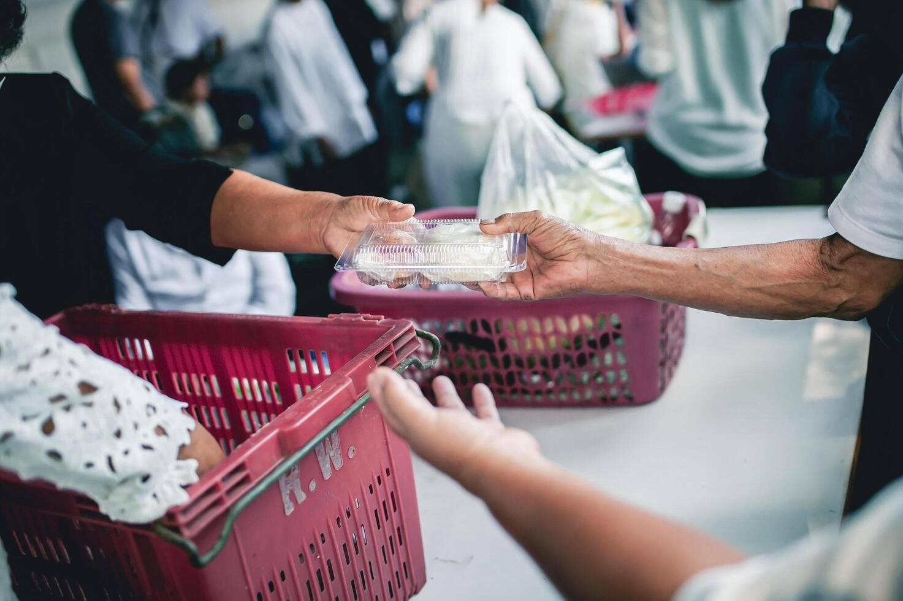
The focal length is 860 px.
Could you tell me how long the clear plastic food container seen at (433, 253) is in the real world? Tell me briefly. Around 181 mm, longest side.
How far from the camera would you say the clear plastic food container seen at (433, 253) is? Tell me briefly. 834 mm.
